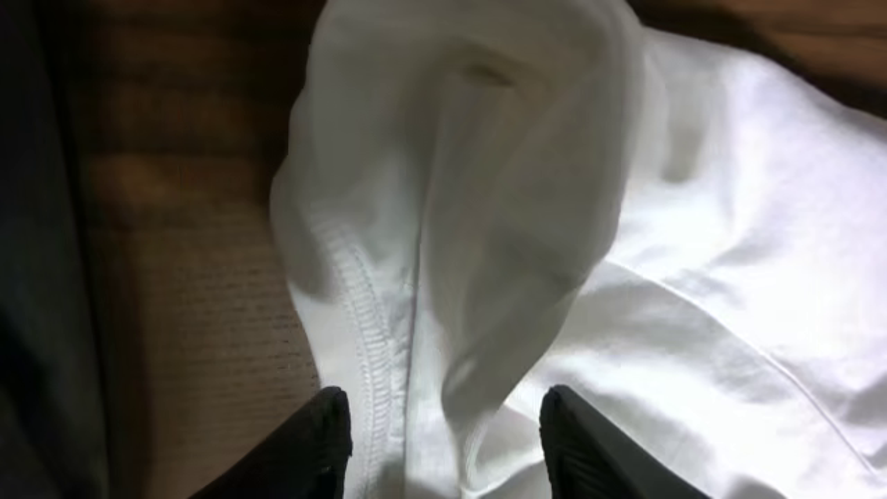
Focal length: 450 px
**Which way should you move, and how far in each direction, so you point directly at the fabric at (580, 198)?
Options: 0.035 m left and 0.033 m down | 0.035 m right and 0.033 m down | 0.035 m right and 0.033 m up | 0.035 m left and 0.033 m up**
0.035 m right and 0.033 m up

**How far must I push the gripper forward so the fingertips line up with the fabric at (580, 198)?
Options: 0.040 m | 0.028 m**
0.040 m

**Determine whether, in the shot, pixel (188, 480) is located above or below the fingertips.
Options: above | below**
below

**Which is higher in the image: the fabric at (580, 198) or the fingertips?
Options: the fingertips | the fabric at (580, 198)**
the fabric at (580, 198)

